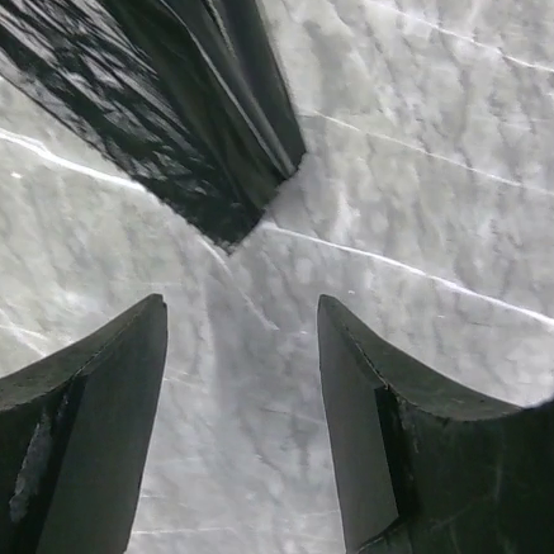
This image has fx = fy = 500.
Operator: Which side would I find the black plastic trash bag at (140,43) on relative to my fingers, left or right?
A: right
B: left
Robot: B
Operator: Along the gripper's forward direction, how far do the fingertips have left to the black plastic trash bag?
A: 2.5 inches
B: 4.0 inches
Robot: A
